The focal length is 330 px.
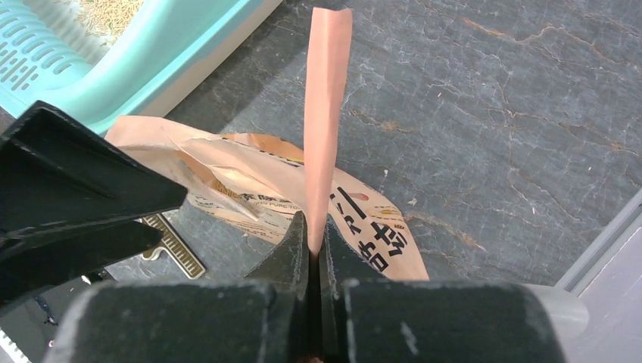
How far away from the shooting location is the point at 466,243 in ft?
1.264

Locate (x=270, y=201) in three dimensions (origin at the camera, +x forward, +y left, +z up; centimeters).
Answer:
(20.8, 3.1, -1.2)

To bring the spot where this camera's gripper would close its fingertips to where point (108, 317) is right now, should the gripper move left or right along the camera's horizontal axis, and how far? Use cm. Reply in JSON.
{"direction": "left", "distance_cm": 1.9}

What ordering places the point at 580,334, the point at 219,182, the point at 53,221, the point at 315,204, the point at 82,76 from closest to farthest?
the point at 315,204
the point at 53,221
the point at 219,182
the point at 82,76
the point at 580,334

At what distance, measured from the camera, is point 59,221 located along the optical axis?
5.57 inches

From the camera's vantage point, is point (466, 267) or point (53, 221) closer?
point (53, 221)

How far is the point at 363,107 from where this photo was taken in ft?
1.330

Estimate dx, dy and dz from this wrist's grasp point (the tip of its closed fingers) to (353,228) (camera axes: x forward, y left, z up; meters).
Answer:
(0.054, -0.023, -0.011)

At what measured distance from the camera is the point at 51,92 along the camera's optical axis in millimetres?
297

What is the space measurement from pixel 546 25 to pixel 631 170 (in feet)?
0.669

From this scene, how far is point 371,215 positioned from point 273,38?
30.4 centimetres

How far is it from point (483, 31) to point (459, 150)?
6.18 inches

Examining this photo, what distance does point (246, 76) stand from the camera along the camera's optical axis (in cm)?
41.5

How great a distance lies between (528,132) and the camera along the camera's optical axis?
1.293ft

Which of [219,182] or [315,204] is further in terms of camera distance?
[219,182]

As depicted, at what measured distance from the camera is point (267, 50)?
1.369 ft

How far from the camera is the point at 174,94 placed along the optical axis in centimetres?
37.9

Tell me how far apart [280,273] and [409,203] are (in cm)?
33.2

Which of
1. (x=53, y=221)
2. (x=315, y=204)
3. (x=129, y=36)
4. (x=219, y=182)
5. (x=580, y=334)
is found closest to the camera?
(x=315, y=204)

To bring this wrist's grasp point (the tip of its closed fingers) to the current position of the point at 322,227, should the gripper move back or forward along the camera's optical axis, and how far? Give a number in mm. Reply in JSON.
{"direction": "back", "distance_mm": 44}

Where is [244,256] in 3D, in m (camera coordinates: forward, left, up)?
(0.395, 0.092, -0.090)

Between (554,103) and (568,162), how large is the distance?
74 mm

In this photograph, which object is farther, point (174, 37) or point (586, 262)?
point (586, 262)

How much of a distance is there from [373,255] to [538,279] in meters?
0.294

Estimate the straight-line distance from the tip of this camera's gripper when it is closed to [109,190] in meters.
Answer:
0.103

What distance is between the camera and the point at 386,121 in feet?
1.321

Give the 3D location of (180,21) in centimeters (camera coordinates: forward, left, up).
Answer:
(30.0, 12.9, 14.9)
